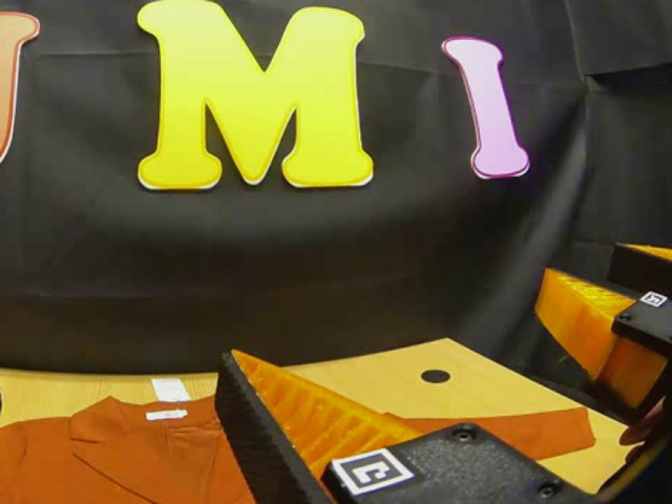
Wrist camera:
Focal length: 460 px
Input: What is the depth value of point (259,286)? Give it in cm.
Output: 68.4 cm
Input: Need depth of the pale wooden bench seen at (463,365) from the camera. Give it in cm.
Output: 82.7 cm
Input: What's the depth of point (172,501) in this frame? Give it in cm.
Output: 37.5 cm
Input: I'm trying to tell which is farther from the camera, point (39,218) or point (319,365).
Output: point (319,365)
